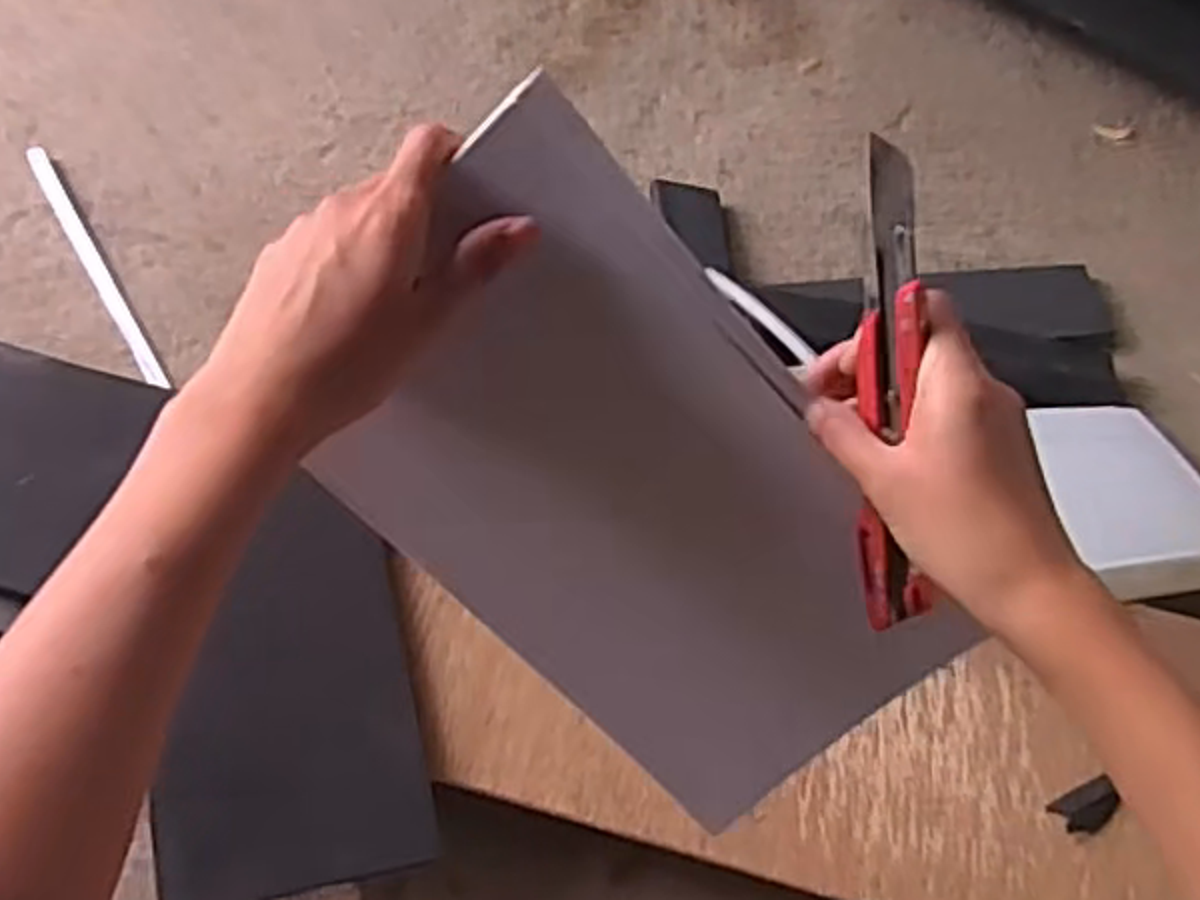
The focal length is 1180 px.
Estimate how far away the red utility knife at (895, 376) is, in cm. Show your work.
Edges: (882, 136), (895, 625)
Physical size across the view ~ 17.4 cm
Apparent size = sqrt((895 - 882)**2 + (625 - 136)**2) = 489 px
Depth = focal length * physical size / apparent size = 1180 * 17.4 / 489 = 42.0 cm
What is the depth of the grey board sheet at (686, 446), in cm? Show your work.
Edges: (458, 148), (900, 695)
Physical size across the view ~ 27.8 cm
Apparent size = sqrt((900 - 458)**2 + (695 - 148)**2) = 703 px
Depth = focal length * physical size / apparent size = 1180 * 27.8 / 703 = 46.7 cm
